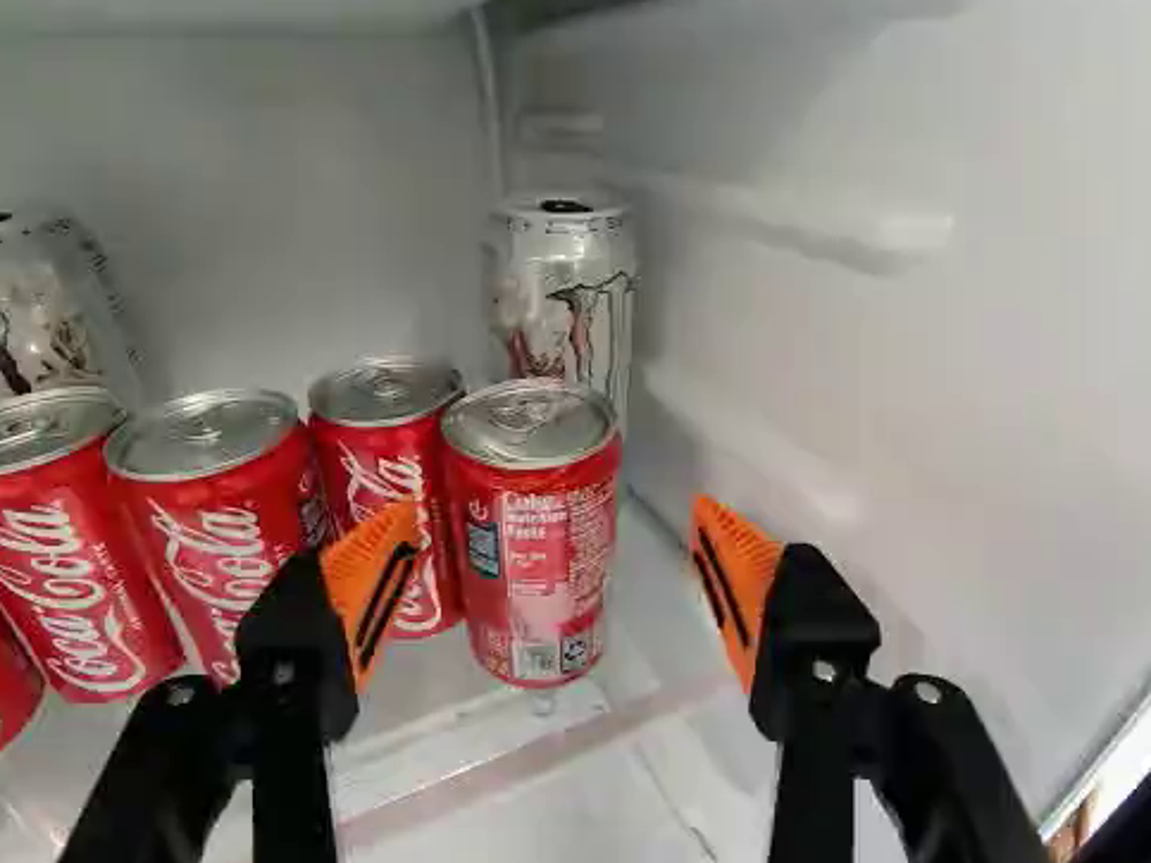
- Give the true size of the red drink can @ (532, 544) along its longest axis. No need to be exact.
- It comes to about 110 millimetres.
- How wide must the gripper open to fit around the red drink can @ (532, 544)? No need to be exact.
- I'd say 54 millimetres.
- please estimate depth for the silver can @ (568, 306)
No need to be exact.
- It's about 217 millimetres away.
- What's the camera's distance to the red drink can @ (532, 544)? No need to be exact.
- About 176 millimetres.
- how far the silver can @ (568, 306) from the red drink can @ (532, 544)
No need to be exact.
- About 92 millimetres apart.
